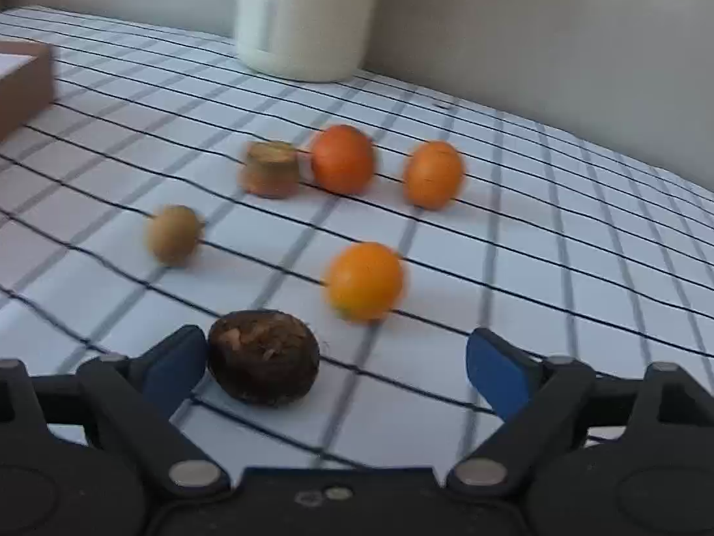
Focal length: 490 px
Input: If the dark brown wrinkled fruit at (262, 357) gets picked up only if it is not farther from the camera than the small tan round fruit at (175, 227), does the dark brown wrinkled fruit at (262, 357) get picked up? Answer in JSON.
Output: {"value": "yes"}
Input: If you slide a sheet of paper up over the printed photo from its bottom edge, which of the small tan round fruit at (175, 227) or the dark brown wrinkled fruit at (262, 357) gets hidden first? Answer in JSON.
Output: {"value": "the dark brown wrinkled fruit"}
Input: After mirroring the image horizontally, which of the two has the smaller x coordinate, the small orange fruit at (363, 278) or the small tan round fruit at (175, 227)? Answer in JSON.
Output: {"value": "the small orange fruit"}
